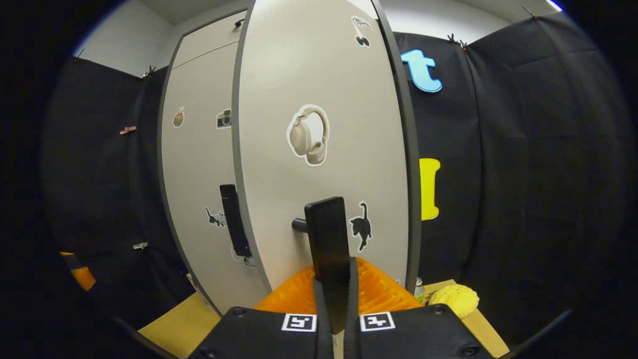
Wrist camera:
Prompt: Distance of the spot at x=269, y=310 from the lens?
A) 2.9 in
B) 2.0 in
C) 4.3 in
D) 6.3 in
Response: A

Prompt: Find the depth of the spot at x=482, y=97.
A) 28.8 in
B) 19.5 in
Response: B

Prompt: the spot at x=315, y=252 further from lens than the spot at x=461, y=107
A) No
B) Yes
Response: A

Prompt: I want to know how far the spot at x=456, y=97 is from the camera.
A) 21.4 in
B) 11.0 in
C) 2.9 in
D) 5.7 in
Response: A

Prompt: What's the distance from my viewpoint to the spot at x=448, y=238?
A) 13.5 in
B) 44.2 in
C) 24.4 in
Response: C

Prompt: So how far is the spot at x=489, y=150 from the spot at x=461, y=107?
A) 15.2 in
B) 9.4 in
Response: B

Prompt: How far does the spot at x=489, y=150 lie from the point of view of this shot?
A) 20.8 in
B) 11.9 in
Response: A

